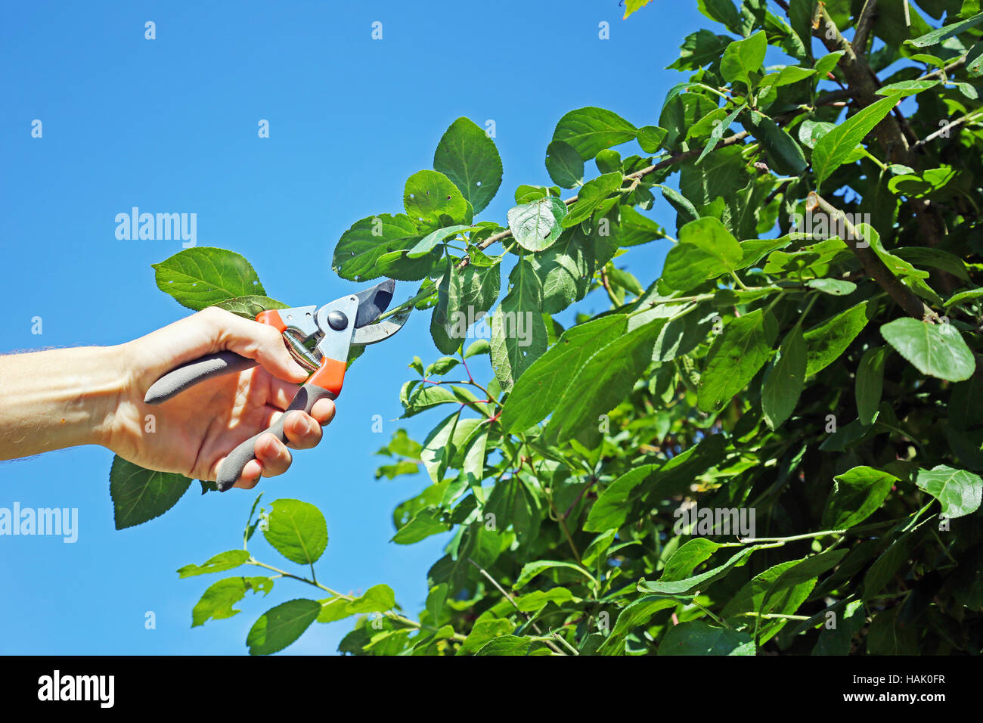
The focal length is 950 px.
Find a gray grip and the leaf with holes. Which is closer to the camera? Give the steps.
Gray grip: pixel (277, 429), depth ≈ 70.3 cm
Leaf with holes: pixel (736, 358), depth ≈ 61.0 cm
Comparison: 61.0 < 70.3
Closer: leaf with holes
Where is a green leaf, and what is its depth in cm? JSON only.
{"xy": [518, 326], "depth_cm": 63.3}
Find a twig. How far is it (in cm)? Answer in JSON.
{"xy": [628, 176], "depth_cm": 66.7}
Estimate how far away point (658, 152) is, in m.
0.71
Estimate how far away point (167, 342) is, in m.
0.69
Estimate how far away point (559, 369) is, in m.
0.58
